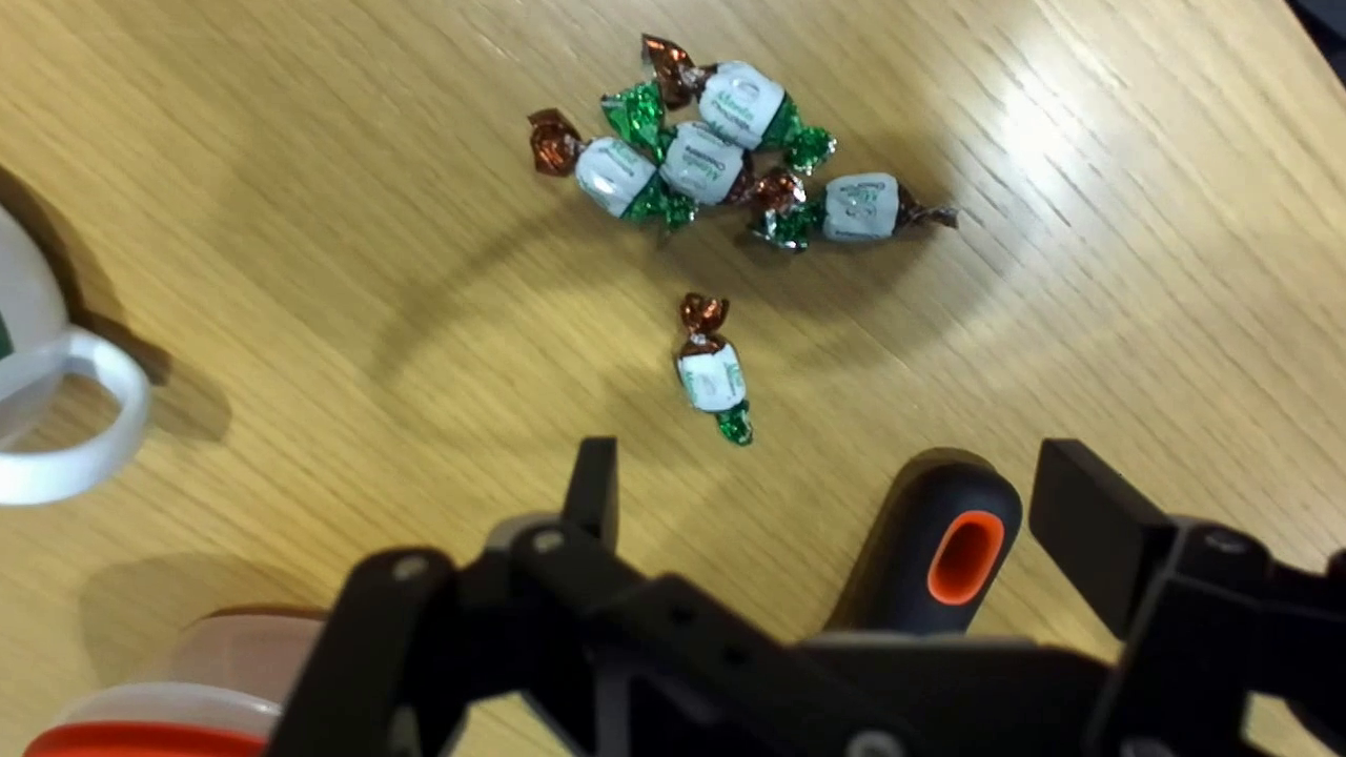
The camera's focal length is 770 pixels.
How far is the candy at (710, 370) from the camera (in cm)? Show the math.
Physical size ≈ 2.1 cm
Endpoints: (680, 376), (740, 365)
Size in the image = √((740 - 680)² + (376 - 365)²) = 61 px
Depth = focal length × physical size / size in the image = 770 × 2.1 / 61 = 26.5 cm
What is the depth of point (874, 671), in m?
0.09
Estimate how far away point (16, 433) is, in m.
0.25
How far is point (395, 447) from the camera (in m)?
0.29
